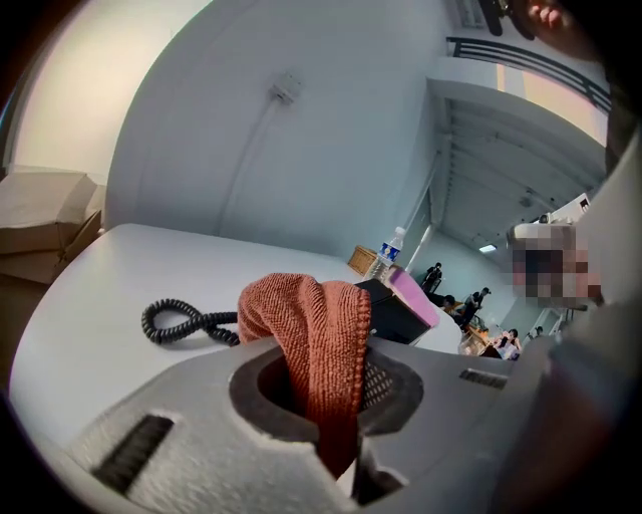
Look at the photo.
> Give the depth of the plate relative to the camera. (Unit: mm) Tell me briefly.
I can't see the plate here.
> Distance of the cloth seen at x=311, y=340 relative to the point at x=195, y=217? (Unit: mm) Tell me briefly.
I get 496 mm.
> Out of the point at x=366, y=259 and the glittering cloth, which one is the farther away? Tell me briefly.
I can't see the glittering cloth here.
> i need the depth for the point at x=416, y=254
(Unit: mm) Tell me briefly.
I'd estimate 4245 mm.
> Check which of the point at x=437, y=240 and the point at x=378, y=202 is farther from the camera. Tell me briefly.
The point at x=437, y=240 is the farther one.
